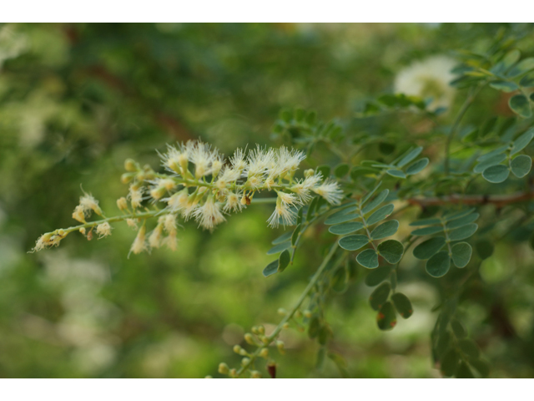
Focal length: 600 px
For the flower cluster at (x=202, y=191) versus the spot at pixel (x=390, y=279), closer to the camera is the flower cluster at (x=202, y=191).
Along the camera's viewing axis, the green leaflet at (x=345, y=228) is 21.3 centimetres out.
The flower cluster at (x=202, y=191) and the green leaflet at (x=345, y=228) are 5.3 centimetres apart.
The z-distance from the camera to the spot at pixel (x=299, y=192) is 20.4 centimetres.
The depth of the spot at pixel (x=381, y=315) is 24.4 centimetres.
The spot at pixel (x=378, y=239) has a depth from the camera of 20.5 centimetres.
